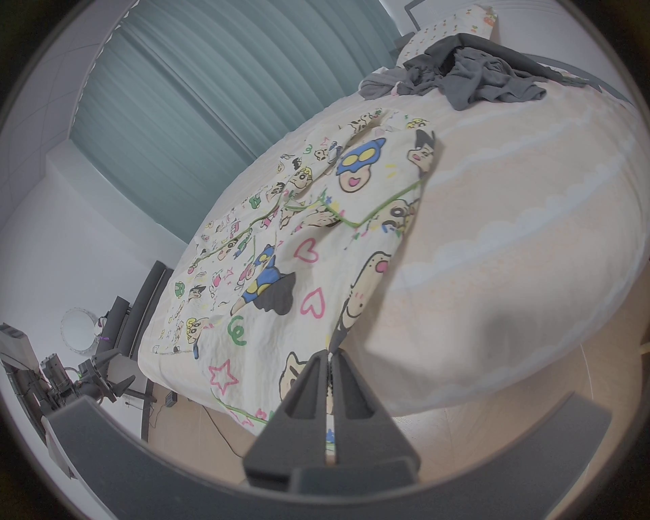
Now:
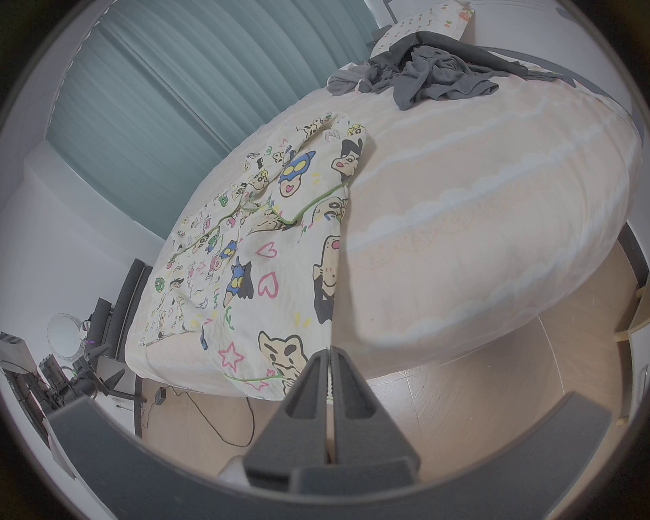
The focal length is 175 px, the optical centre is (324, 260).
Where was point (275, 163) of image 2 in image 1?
[317, 161]
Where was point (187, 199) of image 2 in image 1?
[211, 204]
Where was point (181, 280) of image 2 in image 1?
[202, 288]
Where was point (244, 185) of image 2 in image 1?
[280, 185]
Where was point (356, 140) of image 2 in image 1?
[430, 132]
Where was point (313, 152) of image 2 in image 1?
[383, 140]
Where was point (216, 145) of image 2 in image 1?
[240, 151]
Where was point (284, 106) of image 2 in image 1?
[310, 114]
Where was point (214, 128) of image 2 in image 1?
[239, 134]
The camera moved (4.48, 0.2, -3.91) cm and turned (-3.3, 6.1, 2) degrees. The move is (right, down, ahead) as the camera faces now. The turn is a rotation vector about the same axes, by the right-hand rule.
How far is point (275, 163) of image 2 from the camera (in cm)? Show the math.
Match in image 1: (317, 161)
Lens distortion: too large to triangulate
Estimated depth ≈ 28.7 cm
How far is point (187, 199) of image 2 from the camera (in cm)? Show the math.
Match in image 1: (211, 204)
Lens distortion: too large to triangulate
Estimated depth ≈ 160.7 cm
